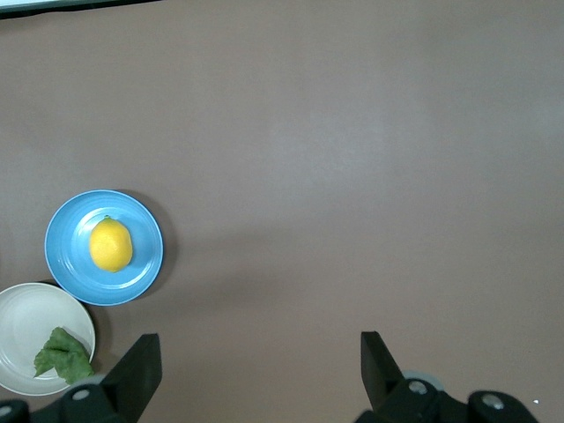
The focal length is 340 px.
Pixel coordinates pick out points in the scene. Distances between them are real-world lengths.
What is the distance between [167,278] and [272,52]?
0.432m

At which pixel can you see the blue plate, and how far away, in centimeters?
[145,256], 58.4 centimeters

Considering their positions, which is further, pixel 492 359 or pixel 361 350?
pixel 492 359

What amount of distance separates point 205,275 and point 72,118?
1.157ft

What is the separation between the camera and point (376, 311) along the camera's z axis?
0.609 metres

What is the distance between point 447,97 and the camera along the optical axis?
0.589m

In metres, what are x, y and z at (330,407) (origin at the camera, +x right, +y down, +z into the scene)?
(0.085, 0.356, 0.618)

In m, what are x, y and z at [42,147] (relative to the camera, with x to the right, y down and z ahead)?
(-0.415, -0.112, 0.580)

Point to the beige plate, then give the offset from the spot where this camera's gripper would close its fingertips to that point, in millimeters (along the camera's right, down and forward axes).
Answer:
[26, 322], offset (-437, 132, 424)

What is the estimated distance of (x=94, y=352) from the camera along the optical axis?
1.980 ft

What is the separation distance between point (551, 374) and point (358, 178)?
1.671 ft

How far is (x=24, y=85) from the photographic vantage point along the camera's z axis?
1.881 ft

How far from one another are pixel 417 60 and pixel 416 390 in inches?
23.90

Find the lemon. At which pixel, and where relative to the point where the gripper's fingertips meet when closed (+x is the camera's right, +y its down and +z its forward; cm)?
(111, 245), offset (-26.0, -0.9, 36.7)

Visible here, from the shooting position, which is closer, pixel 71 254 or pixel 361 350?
pixel 361 350

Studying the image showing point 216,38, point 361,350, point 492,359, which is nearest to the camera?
point 361,350

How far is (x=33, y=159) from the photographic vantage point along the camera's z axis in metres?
0.581

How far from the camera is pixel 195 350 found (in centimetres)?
60.7

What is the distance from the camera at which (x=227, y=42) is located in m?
0.576

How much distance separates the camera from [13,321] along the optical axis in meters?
0.585

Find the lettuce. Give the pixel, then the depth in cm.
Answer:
(63, 355), 57.6 cm
